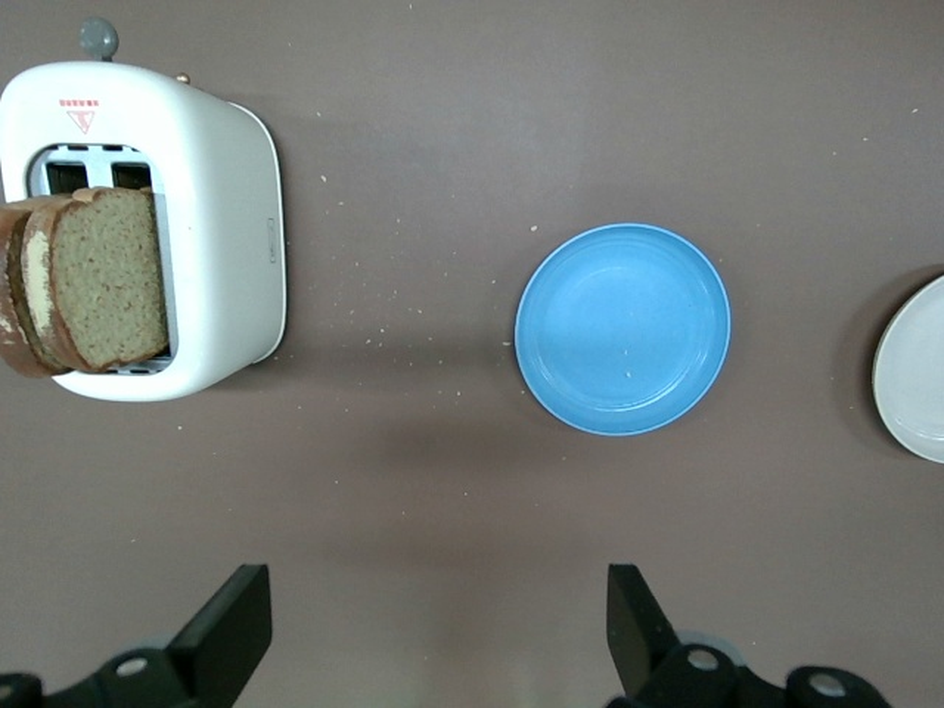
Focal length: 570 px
In the pointing direction, the distance still to close between the jaws and the toaster at (83, 124) is 8.2 inches.
The tool-frame vertical offset from the gripper line to the blue plate at (624, 313) comes out to 2.9 inches up.
Lining my fingers up with the blue plate at (624, 313) takes a sideways move of 5.8 inches to the right.
The forward distance from the fingertips along the gripper's axis to the blue plate at (624, 313) is 15.0 inches.
The straight-line distance between the gripper tips and the slice at (90, 247) is 11.8 inches.
To line the gripper up with the toaster at (83, 124), it needs to move 9.3 inches to the left.
Relative to where the jaws point in the wrist view, the toaster at (83, 124) is 7.6 inches up.
